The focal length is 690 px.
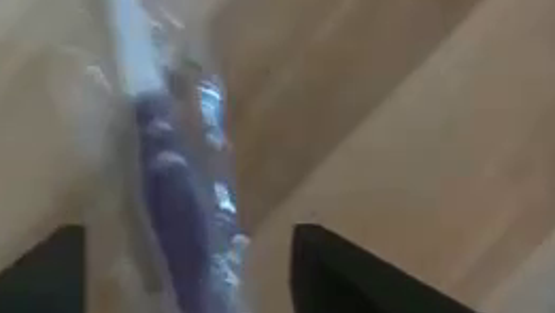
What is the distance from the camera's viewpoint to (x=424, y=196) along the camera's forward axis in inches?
5.52

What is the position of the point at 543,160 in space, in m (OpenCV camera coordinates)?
(0.050, 0.001, 0.145)

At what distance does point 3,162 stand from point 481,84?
0.091 metres

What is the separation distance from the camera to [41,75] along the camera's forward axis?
0.119m

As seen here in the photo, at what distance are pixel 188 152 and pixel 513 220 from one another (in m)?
0.065

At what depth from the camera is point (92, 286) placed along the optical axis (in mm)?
126

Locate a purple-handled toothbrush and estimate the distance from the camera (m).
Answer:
[156, 160], 0.126 m

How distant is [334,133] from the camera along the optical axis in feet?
0.440

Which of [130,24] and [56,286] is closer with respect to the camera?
[56,286]

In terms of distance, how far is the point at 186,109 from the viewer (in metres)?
0.126

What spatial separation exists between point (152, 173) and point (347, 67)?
0.042 meters

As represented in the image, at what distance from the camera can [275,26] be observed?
129 millimetres

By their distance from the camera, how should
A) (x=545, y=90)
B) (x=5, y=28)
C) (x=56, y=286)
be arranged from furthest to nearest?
(x=545, y=90)
(x=5, y=28)
(x=56, y=286)

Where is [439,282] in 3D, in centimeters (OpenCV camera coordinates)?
(3.0, 2.4, 14.3)

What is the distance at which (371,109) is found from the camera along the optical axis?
0.444ft

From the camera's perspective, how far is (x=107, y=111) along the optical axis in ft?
0.403

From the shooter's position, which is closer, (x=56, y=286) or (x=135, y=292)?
(x=56, y=286)

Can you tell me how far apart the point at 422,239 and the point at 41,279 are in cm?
8.3
